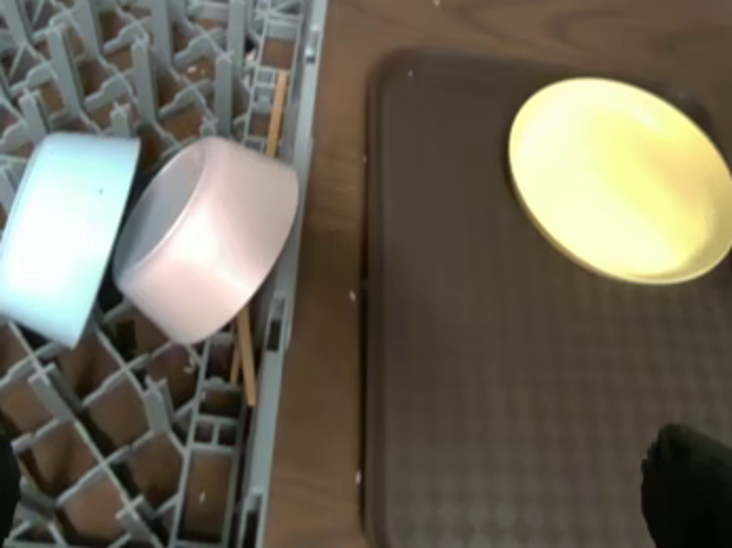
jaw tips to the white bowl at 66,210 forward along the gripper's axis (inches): 9
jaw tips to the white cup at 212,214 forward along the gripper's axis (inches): 9
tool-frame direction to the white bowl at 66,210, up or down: down
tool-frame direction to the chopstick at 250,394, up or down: down
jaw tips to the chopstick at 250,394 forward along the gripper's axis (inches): 7
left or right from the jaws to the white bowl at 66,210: left
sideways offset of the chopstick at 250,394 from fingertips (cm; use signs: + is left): +4
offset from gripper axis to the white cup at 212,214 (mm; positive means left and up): (+57, -76)
